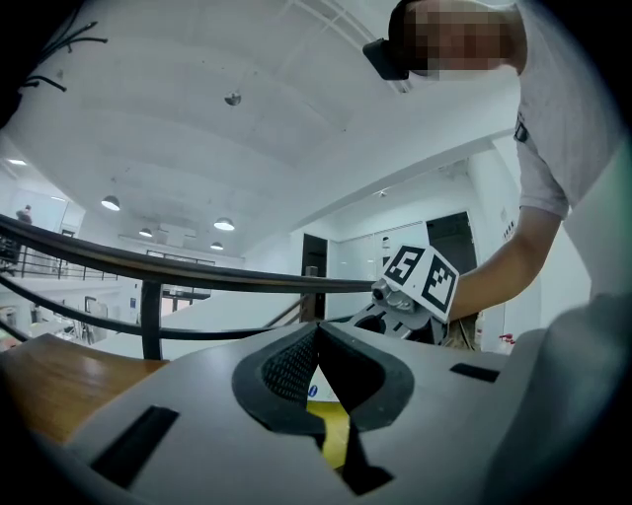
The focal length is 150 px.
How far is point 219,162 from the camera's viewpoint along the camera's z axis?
11.181 feet

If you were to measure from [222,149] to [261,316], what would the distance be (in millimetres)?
4126

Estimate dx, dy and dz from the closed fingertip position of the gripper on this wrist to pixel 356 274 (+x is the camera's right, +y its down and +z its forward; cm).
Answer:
(129.6, 68.9, 480.4)

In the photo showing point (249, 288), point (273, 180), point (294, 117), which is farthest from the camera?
point (273, 180)

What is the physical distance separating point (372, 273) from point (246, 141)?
509.8 centimetres

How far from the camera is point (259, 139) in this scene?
295.3 cm

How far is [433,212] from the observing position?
3324 millimetres

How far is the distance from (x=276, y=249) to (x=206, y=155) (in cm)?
368.1

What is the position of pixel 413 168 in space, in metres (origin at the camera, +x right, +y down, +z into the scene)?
(1.345, -1.206, 1.737)

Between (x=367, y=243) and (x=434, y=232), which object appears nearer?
(x=434, y=232)

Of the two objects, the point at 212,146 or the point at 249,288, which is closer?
the point at 249,288

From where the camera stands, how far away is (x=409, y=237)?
3790 mm

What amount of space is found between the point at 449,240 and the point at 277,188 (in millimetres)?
5476

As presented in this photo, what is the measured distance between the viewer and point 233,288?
1.557ft

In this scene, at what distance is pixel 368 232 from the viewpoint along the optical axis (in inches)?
186.83

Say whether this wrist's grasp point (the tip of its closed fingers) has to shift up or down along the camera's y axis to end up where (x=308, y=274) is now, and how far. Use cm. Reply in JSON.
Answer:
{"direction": "down", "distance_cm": 41.1}

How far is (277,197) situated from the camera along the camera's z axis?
4746mm

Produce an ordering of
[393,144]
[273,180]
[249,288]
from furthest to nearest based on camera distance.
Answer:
[273,180] → [393,144] → [249,288]

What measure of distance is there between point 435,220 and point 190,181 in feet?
25.123

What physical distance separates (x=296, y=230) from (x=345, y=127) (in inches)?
124.91

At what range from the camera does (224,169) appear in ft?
12.050

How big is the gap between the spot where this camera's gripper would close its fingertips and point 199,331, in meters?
0.532

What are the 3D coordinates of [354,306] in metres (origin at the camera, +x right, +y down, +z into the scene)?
(1.110, 1.673, 4.428)

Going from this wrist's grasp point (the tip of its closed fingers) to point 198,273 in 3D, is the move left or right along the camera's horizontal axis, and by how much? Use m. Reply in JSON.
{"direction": "left", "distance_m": 0.382}

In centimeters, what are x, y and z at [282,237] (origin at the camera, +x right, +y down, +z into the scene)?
(-121.9, -53.9, 501.7)

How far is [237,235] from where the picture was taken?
749.3 centimetres

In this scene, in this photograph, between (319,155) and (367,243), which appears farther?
(367,243)
